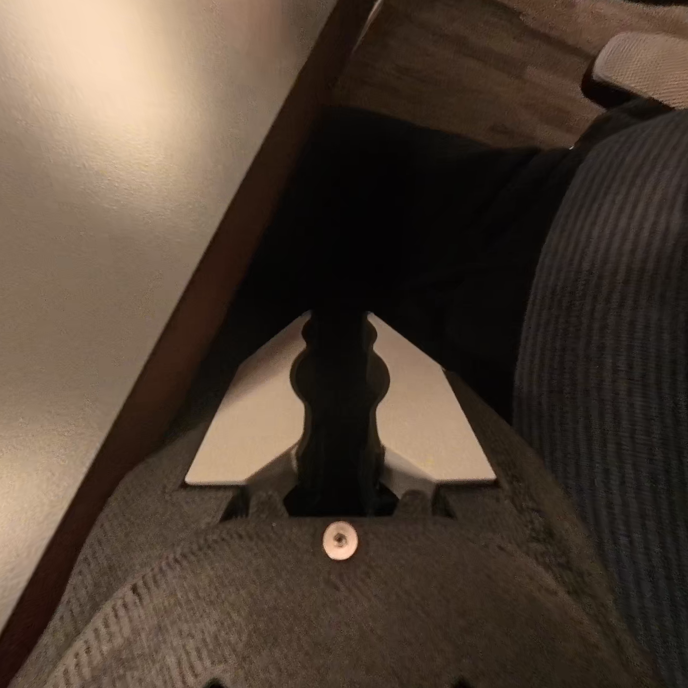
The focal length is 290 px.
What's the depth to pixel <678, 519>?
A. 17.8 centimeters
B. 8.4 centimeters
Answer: B
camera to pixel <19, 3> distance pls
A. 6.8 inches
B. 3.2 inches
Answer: B
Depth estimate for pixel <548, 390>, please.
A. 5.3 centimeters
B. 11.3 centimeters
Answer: B
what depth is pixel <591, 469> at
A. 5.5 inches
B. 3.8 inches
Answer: B
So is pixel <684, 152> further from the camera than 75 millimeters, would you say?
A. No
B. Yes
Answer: B
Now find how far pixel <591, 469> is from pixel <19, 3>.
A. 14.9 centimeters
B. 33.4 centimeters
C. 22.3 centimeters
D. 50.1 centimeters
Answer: C
